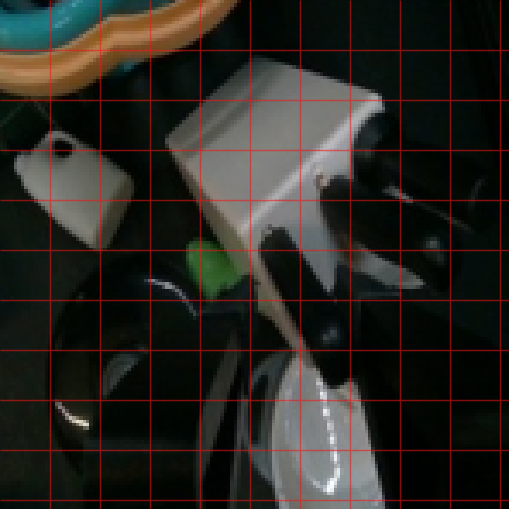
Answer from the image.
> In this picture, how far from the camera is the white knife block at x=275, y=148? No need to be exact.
18 centimeters from the camera.
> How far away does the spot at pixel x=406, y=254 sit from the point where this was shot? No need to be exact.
It's about 13 centimeters away.
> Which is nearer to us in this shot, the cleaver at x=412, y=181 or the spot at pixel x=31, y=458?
That's the cleaver at x=412, y=181.
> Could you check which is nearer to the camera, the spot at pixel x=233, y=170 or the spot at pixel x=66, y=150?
The spot at pixel x=233, y=170, I think.
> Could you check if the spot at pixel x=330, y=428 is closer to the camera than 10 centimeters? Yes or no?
no
